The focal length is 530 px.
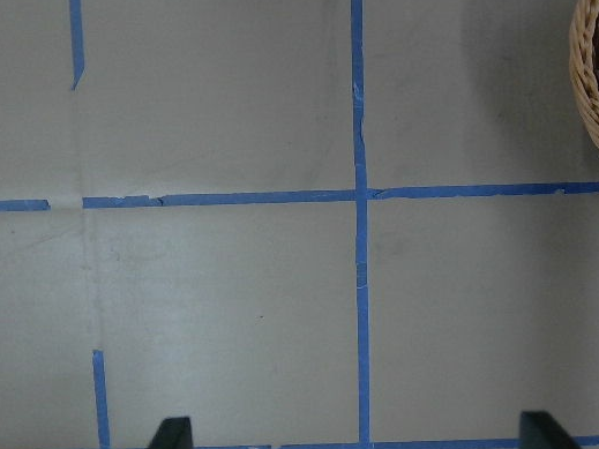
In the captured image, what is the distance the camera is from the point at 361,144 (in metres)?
0.47

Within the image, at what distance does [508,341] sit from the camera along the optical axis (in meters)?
0.49

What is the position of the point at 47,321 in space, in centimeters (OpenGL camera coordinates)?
(-23.1, -8.9, -49.6)

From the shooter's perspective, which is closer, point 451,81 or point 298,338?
point 451,81

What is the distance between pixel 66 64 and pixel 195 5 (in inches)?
4.87

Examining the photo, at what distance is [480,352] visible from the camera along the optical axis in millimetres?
488

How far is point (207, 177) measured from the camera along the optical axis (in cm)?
47.8

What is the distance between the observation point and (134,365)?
49.8 cm

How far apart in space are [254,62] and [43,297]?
0.28m

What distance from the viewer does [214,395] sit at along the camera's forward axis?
500mm

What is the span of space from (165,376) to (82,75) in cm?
28.0

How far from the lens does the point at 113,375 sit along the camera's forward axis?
500 mm

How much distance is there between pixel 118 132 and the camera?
1.561 ft

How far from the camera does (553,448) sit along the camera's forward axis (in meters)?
0.12

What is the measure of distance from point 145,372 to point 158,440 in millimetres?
393

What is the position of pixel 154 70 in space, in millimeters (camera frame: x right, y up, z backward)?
(-126, 133, -469)

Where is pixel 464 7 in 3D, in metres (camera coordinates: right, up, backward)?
(0.142, 0.186, -0.454)

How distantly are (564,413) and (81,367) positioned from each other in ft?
1.49

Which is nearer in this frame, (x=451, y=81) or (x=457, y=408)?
(x=451, y=81)

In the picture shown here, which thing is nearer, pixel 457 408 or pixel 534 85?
pixel 534 85

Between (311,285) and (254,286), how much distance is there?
52mm
